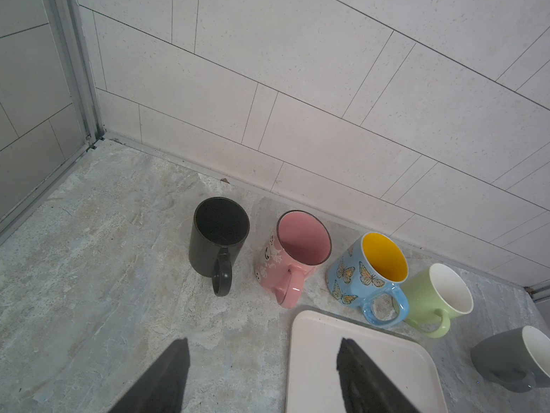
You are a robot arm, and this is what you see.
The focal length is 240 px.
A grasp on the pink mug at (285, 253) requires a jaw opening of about 0.08m.
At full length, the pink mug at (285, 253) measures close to 0.13m.
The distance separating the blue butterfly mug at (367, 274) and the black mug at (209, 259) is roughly 0.24m.
